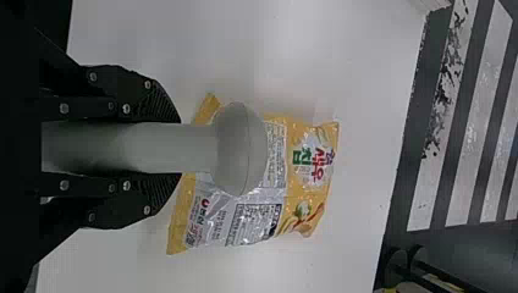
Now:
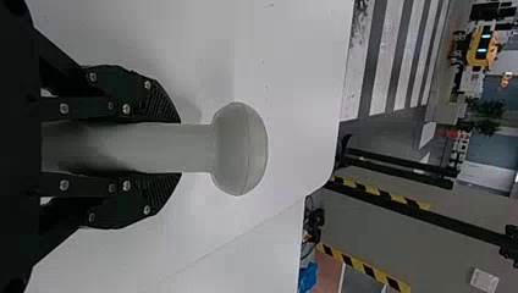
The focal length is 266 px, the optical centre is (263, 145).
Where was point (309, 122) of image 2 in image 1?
out of view
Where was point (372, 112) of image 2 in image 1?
[449, 223]
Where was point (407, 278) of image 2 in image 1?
out of view
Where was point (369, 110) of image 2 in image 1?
[445, 220]
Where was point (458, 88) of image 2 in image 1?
out of view
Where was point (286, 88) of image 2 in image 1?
[322, 280]
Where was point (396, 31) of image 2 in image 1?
[481, 140]
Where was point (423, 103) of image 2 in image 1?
out of view
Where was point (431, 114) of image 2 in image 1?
out of view
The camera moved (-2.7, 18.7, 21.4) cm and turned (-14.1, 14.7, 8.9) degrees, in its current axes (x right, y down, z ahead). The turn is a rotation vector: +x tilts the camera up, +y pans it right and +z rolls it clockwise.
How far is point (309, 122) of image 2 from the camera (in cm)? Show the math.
In image 1: out of view, so can't triangulate
Estimated depth ≈ 40.5 cm
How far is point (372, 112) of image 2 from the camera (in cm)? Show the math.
In image 1: (449, 223)
Lens distortion: small
Without the rotation = (449, 223) rotated by (14.1, -14.7, -8.9) degrees = (361, 130)
Parallax in y = 130 - 112 = 18 px
Pixels from centre = 130 - 145 = -15 px
Depth = (focal length * move down - pixels from centre * move ahead) / parallax = (266 * 18.7 - (-15) * 21.4) / 18 = (4974.2 - (-321)) / 18 = 5295.2 / 18 = 294.2 cm
